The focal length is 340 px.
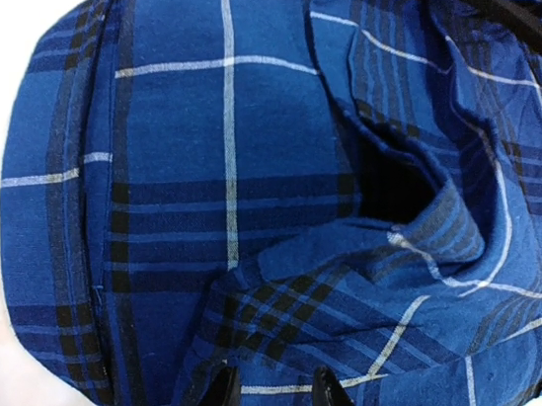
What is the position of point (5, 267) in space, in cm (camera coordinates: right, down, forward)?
(-9.1, 2.1, 8.9)

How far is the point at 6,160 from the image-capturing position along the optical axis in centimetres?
9.1

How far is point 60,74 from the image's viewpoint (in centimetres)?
10.0

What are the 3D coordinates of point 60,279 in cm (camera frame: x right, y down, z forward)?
(-6.9, 2.4, 9.3)

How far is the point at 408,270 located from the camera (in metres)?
0.09

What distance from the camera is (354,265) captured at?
0.299 ft

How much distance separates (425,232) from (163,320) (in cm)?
8.5

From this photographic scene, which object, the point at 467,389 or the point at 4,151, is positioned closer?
the point at 4,151

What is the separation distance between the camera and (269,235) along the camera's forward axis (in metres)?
0.11

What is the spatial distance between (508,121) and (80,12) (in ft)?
0.70

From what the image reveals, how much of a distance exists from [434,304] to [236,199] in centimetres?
7.7

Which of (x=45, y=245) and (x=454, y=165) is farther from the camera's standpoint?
(x=454, y=165)

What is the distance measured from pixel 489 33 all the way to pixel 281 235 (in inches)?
7.14

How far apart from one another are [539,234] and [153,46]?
0.638 feet

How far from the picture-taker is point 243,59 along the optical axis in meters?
0.11

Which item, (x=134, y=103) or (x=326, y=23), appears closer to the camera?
(x=134, y=103)

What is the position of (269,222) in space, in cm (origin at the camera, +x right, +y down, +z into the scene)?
(-0.1, 0.6, 11.0)

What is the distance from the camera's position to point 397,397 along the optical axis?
107 mm

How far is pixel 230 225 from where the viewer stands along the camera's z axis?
0.11 m

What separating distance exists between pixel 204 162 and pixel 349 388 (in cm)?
9.6

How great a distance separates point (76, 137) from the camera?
9.4cm
